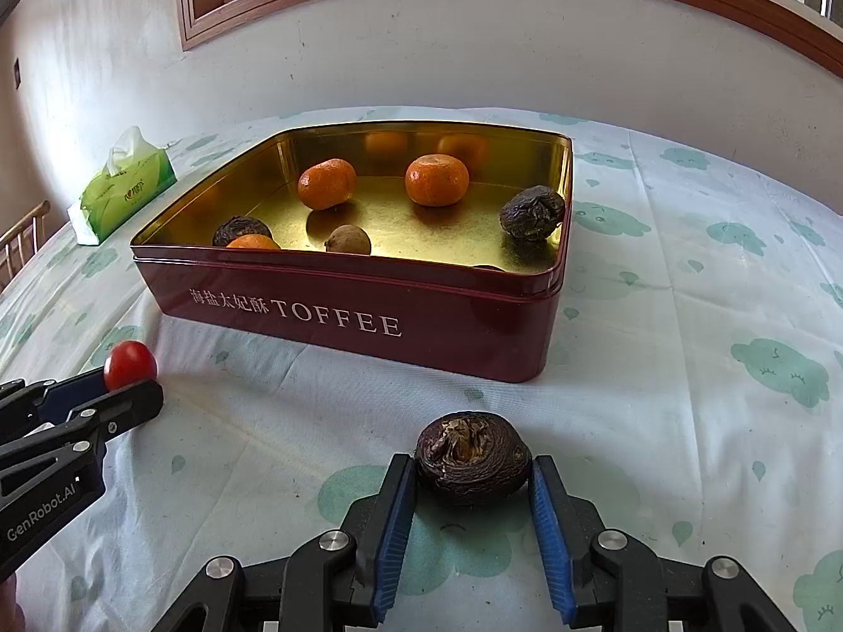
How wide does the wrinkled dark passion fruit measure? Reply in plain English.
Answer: I'd say 32 mm.
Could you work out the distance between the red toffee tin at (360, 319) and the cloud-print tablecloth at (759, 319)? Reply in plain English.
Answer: Around 218 mm, point to point.
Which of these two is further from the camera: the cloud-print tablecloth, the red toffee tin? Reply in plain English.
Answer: The farther one is the cloud-print tablecloth.
